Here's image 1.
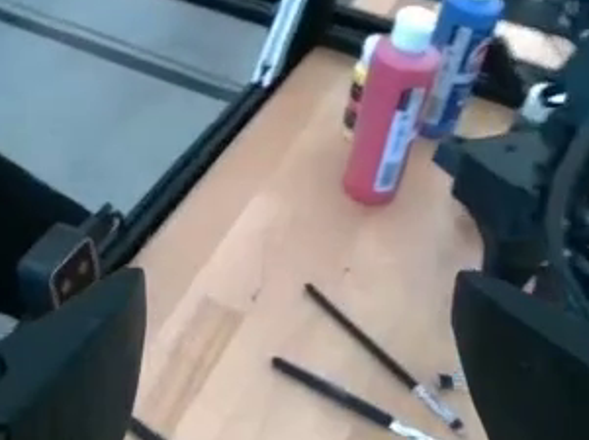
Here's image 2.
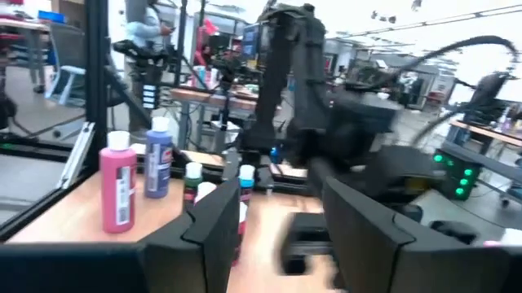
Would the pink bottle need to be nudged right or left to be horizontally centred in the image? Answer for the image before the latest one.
left

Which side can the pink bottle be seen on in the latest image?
left

